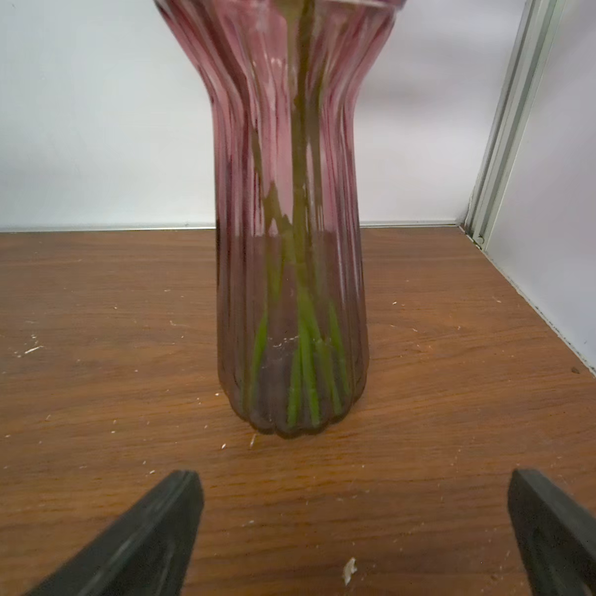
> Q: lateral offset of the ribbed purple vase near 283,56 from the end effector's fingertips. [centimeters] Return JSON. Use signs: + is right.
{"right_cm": -2.0}
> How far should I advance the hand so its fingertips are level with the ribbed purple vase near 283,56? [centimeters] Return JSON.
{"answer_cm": 7.1}
